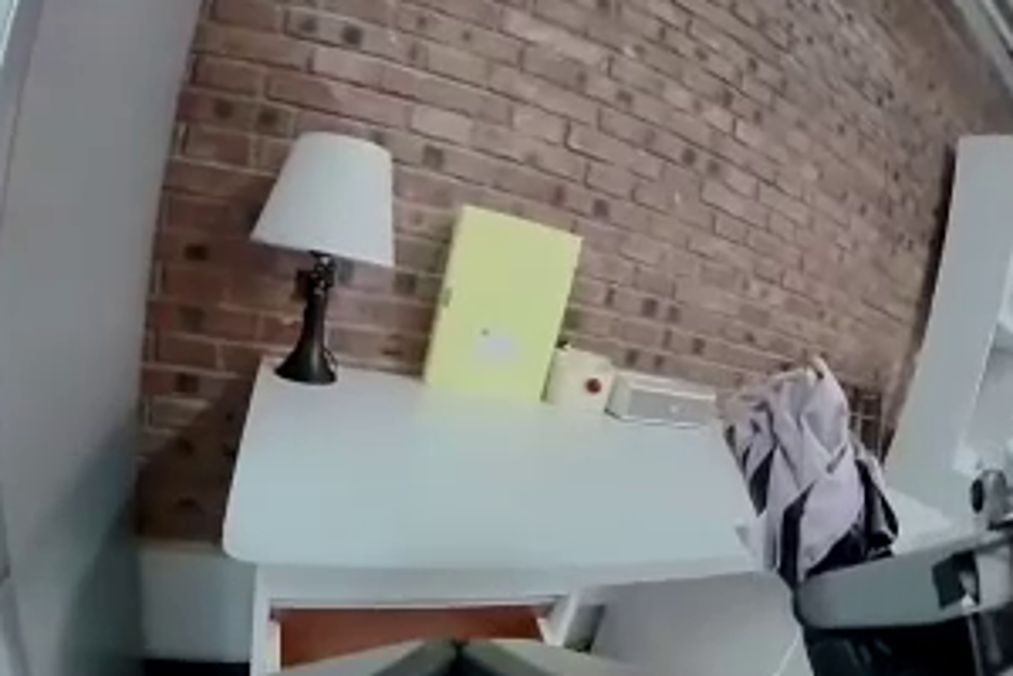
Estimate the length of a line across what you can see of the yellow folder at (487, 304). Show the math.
Physical size ≈ 21.8 cm
Opposite edges: (442, 293), (557, 322)
Size in the image = √((557 - 442)² + (322 - 293)²) = 119 px
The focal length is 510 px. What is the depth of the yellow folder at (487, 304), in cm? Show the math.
Distance = focal length × physical size / size in the image = 510 × 21.8 / 119 = 93.4 cm
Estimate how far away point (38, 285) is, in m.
0.324
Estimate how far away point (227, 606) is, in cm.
92.3
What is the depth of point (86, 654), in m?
0.509
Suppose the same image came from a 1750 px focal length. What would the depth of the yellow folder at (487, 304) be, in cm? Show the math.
Distance = focal length × physical size / size in the image = 1750 × 21.8 / 119 = 320.6 cm
